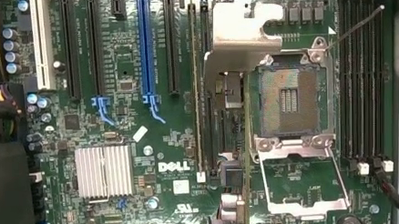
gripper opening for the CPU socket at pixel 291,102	4.9 cm
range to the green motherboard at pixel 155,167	30.6 cm
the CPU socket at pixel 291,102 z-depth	30.3 cm
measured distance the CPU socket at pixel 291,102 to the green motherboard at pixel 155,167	12.7 cm
